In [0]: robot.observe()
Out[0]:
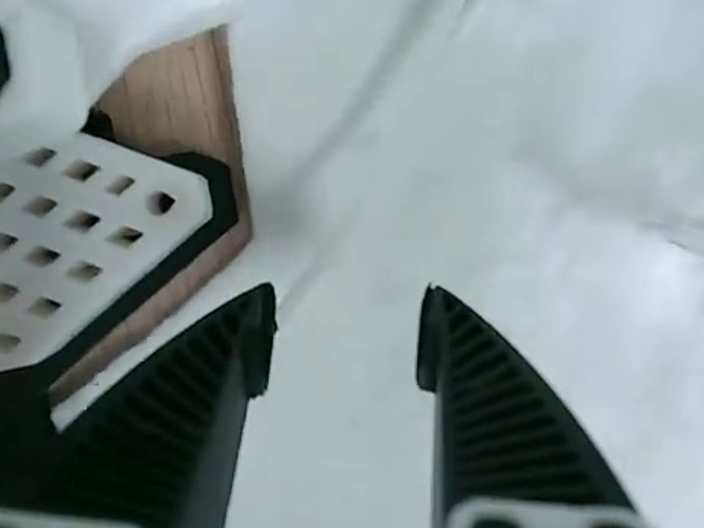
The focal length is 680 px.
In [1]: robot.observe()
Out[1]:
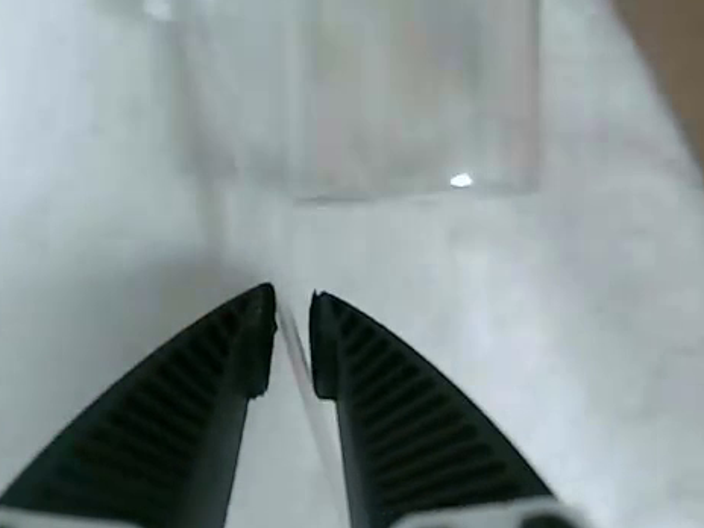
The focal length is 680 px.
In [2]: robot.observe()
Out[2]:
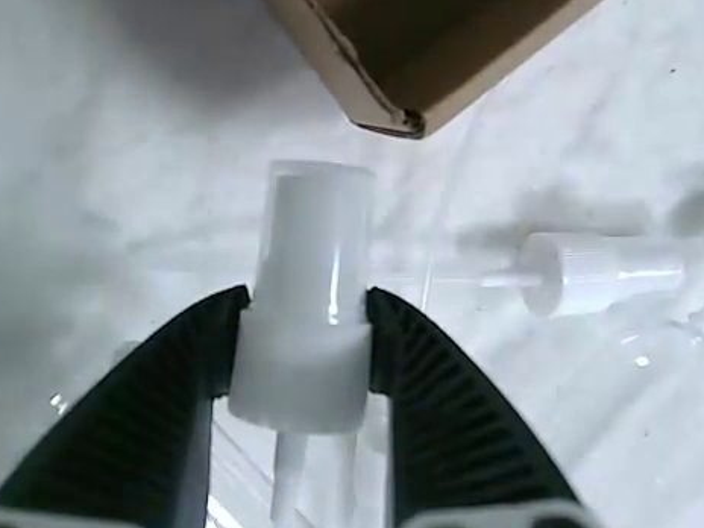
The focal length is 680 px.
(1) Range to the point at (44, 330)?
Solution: ~177 mm
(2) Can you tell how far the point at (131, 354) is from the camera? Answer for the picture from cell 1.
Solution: ~151 mm
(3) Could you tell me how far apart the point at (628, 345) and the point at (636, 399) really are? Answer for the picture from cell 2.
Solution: ~18 mm
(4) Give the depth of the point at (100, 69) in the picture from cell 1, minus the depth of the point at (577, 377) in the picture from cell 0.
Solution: -26 mm
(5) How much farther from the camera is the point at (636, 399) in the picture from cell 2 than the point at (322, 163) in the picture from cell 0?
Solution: 57 mm
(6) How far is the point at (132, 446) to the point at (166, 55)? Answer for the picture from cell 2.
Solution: ~114 mm
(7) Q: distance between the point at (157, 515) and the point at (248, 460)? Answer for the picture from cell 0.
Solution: ~82 mm
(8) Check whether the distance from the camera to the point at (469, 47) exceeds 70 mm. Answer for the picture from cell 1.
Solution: yes
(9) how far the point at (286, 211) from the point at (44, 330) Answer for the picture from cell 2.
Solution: ~87 mm
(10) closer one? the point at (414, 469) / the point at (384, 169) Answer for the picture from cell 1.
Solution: the point at (414, 469)
